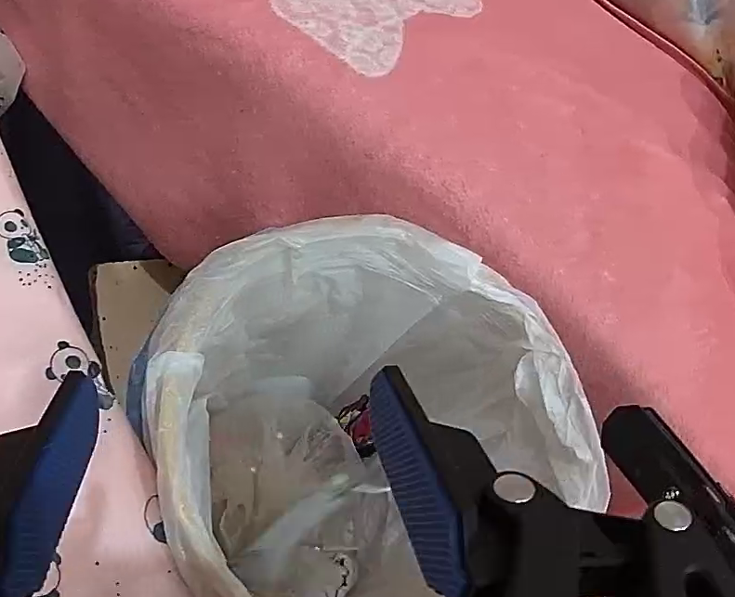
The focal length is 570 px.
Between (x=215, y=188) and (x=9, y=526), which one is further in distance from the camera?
(x=215, y=188)

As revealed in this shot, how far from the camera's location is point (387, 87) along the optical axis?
38.1 centimetres

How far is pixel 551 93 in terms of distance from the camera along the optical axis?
0.50 m

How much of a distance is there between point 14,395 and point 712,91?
3.314 ft

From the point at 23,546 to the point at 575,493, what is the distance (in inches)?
11.61

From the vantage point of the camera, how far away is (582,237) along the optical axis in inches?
15.77

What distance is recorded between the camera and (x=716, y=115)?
2.395 ft

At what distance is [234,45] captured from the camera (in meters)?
0.36

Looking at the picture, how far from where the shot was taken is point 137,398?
24.8cm

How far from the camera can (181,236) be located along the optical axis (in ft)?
1.55

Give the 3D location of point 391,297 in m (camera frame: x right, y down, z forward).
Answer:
(0.016, 0.000, 0.375)

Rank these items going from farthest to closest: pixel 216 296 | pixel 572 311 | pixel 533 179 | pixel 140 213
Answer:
pixel 140 213
pixel 533 179
pixel 572 311
pixel 216 296

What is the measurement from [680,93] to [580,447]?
0.62 meters

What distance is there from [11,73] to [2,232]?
34.3cm

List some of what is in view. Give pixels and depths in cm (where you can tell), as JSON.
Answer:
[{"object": "white plastic bag", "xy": [536, 359], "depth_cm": 34.3}, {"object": "pink blanket", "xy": [369, 71], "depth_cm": 38.2}, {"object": "small printed wrapper", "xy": [355, 420]}]

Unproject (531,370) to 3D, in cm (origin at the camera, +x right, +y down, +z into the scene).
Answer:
(10.2, 4.6, 34.4)

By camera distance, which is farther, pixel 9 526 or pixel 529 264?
pixel 529 264

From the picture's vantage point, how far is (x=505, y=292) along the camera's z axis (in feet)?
1.18
